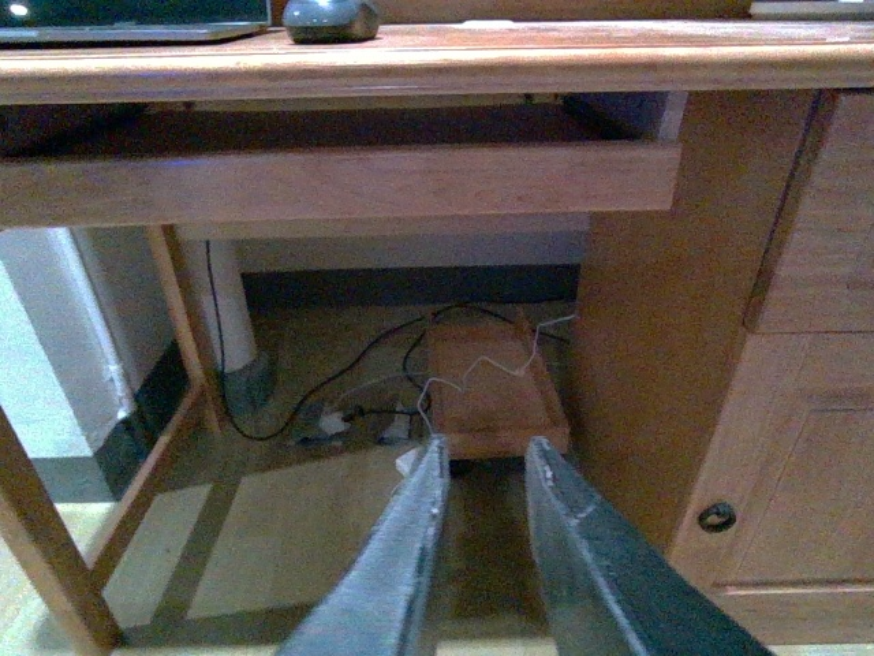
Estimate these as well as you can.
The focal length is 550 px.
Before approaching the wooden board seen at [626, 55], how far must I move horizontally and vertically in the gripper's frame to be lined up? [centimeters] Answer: It's 11 cm to the right and 5 cm up in the gripper's frame.
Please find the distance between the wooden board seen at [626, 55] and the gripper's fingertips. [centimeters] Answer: About 33 cm straight-line.
